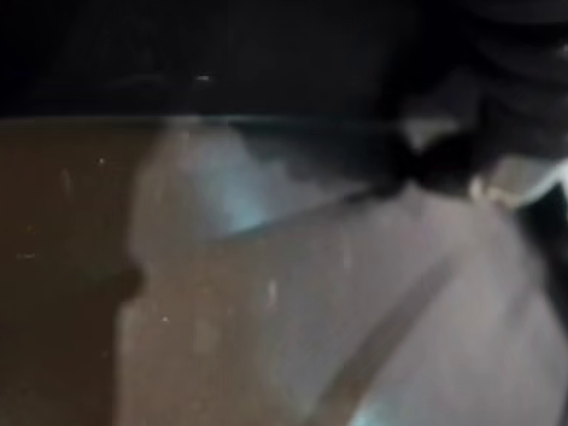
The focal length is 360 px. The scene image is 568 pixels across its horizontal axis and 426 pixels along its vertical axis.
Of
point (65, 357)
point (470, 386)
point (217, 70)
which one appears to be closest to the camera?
point (65, 357)

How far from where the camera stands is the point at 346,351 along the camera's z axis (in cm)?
8.4

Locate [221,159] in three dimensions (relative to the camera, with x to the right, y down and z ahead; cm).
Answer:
(-1.4, -1.1, 7.9)

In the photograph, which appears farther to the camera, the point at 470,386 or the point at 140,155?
the point at 470,386

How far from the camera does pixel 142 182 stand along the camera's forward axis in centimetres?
6.6

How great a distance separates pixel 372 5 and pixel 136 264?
62 millimetres

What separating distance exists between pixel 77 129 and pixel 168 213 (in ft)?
0.067

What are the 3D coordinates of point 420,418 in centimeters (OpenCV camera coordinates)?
(3.3, 4.9, 8.8)

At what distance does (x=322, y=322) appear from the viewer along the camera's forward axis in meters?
0.083

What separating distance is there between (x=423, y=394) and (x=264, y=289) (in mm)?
52

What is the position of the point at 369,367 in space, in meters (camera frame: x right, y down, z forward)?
(0.020, 0.036, 0.086)

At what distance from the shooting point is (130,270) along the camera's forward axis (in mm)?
60

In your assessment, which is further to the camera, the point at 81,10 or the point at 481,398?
the point at 481,398

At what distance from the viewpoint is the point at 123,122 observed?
0.067m

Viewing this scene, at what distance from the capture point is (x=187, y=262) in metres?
0.067

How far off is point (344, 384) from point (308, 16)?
0.075 metres

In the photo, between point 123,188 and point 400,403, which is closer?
point 123,188

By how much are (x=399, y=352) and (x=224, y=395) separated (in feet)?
0.165

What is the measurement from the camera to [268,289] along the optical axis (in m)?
0.076

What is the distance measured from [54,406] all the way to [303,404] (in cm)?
4.4

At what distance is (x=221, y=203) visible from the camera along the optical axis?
0.076 metres

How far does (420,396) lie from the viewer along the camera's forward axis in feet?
0.299

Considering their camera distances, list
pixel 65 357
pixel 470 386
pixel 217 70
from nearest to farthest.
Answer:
pixel 65 357 < pixel 217 70 < pixel 470 386
